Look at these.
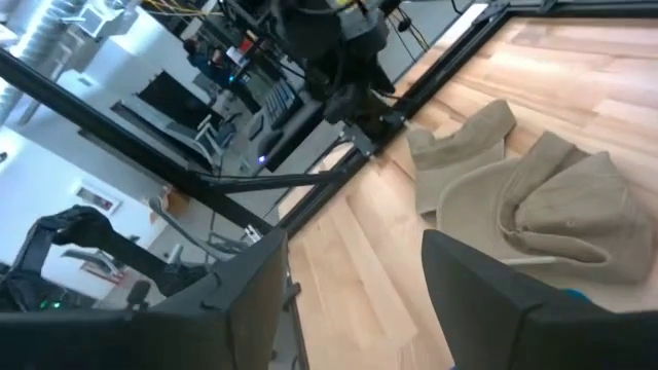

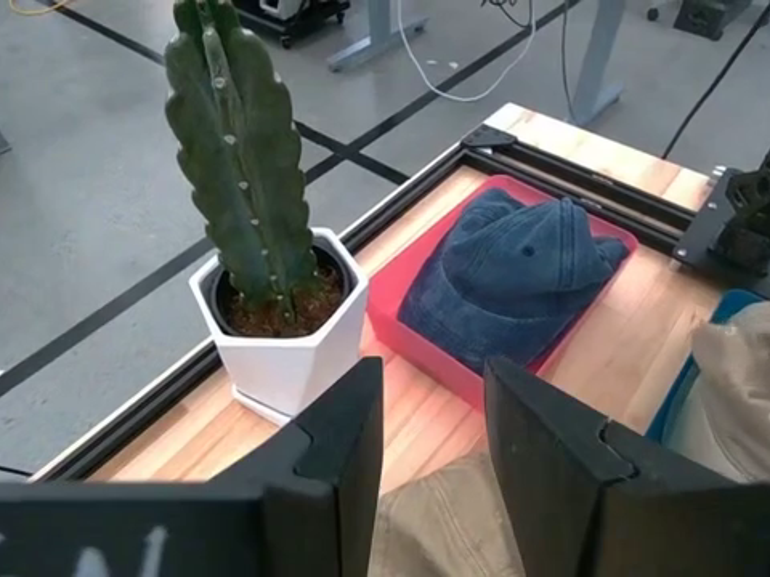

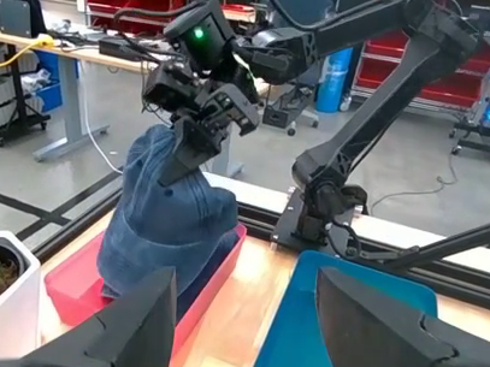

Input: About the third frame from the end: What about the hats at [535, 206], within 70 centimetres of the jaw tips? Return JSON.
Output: {"estimate": true}
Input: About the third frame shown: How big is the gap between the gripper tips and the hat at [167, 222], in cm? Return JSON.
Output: {"estimate_cm": 34.5}
